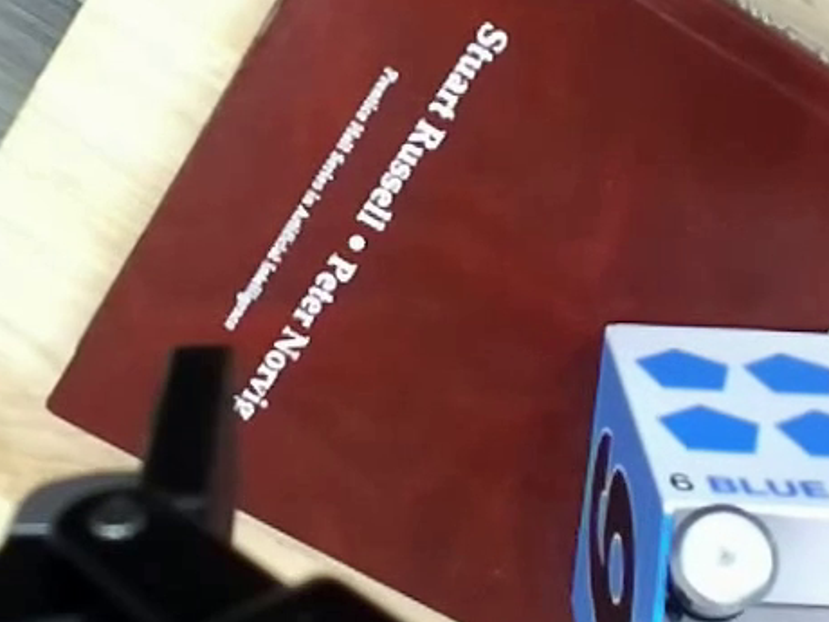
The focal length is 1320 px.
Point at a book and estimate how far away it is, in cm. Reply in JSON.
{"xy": [528, 155], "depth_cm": 35.0}
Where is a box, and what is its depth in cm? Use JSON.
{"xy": [793, 444], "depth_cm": 30.7}
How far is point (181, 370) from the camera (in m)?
0.144
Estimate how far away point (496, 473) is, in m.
0.385
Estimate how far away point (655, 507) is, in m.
0.289
